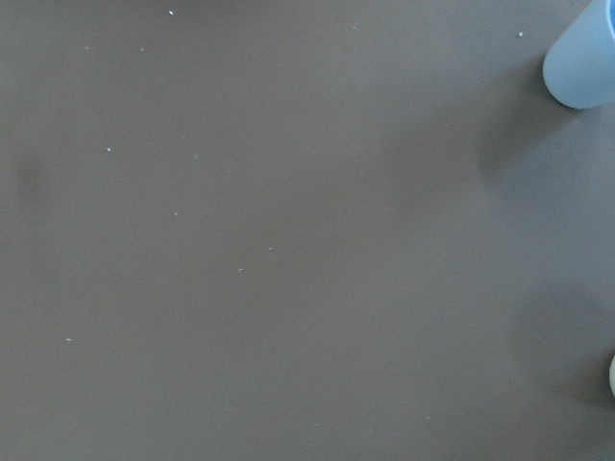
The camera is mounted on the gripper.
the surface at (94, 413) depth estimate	29.6 cm
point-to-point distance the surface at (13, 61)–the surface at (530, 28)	38.4 cm
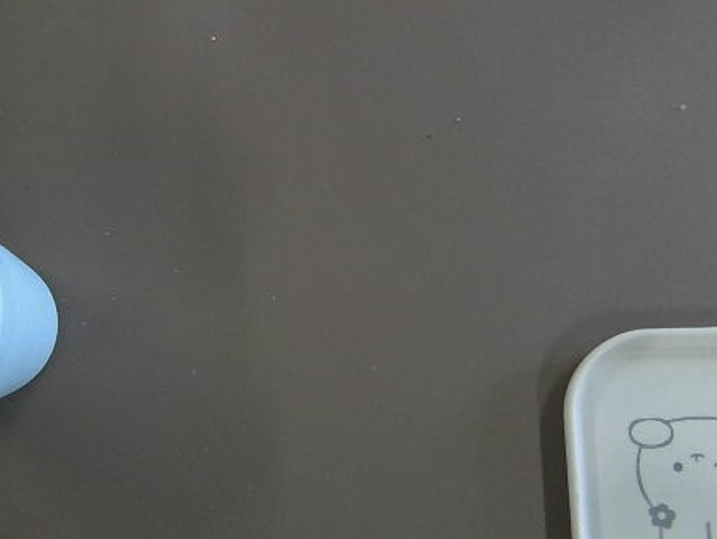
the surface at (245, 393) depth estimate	29.9 cm
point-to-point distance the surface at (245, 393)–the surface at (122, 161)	10.8 cm
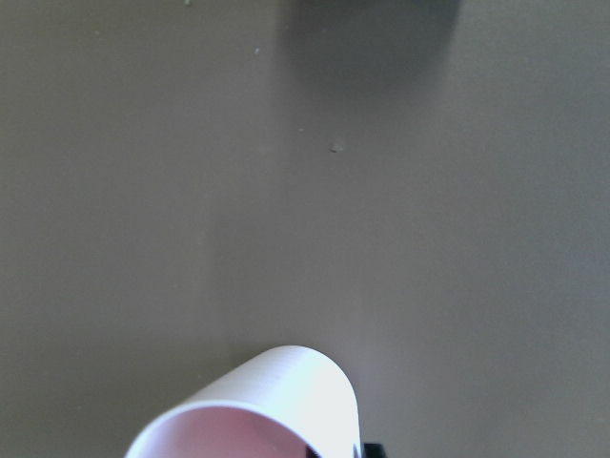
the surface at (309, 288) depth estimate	20.5 cm
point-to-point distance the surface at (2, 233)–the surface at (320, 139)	17.8 cm
